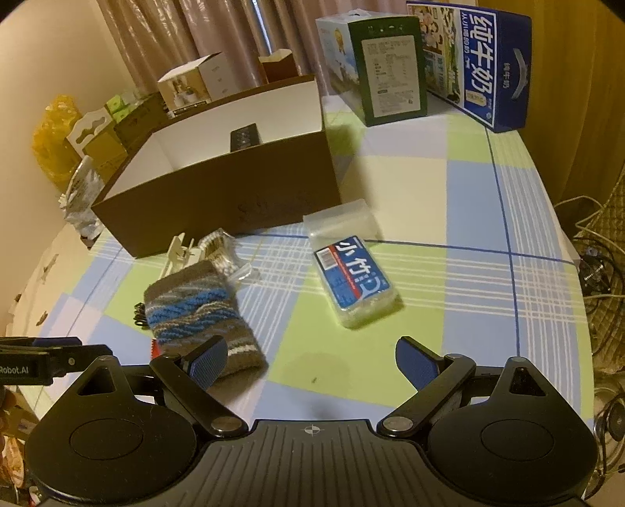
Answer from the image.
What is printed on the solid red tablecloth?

The tablecloth is not solid red; it is checked in blue, green and white.

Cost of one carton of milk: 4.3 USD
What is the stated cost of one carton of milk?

4.3 USD

How far off is pixel x=311, y=31 from the brown open box at x=218, y=195, in m? Number only.

1.298

From where this photo was taken, how far away is the striped knitted pouch at x=195, y=312, in m? Number only.

0.281

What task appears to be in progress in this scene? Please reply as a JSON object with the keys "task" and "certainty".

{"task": "possibly picking up or sorting small items on a table", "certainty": "low"}

camera distance: the blue label at x=353, y=279 less than the brown open box at x=218, y=195?

Yes

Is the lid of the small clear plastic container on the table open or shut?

Open

